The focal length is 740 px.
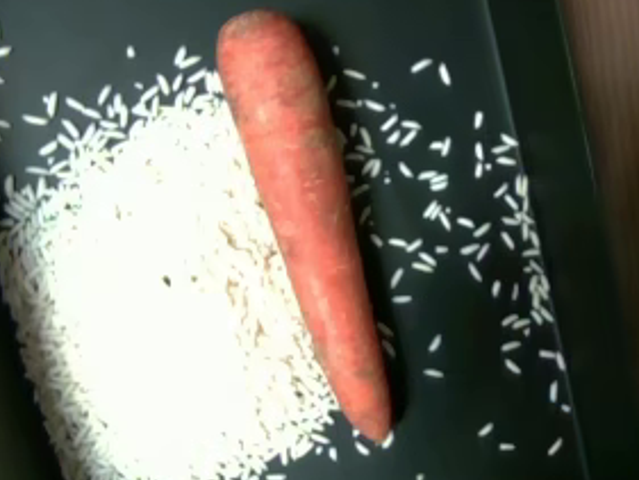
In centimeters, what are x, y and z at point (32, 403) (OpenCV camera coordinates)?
(-8.5, 5.1, 24.9)

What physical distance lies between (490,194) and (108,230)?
0.122 meters

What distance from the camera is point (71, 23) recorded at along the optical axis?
0.811 ft

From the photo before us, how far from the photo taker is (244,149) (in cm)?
23.6

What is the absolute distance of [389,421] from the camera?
0.790 ft

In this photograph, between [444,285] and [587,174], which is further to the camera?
[444,285]

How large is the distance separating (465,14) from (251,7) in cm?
6.9

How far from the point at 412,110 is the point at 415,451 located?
0.116 metres

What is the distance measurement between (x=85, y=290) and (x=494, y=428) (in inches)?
5.54

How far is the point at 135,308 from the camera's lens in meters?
0.249

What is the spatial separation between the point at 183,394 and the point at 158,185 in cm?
6.7

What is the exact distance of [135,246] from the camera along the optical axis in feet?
0.816

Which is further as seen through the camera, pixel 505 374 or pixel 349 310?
pixel 505 374

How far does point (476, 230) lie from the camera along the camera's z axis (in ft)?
0.819

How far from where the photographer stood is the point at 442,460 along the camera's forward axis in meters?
0.252

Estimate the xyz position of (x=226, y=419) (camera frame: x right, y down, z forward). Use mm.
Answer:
(-29, 59, 251)

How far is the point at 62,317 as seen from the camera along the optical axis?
0.249 meters

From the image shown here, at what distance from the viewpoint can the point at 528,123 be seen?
0.242m

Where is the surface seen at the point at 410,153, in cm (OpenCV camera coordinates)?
(3.1, -2.9, 24.9)

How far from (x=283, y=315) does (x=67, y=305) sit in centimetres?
6.5
